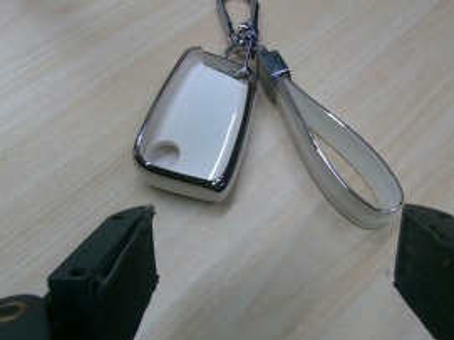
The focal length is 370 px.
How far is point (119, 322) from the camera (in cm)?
7.5
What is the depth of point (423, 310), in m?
0.086
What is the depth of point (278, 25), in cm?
19.1
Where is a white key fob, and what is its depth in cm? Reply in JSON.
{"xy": [190, 144], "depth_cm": 14.6}
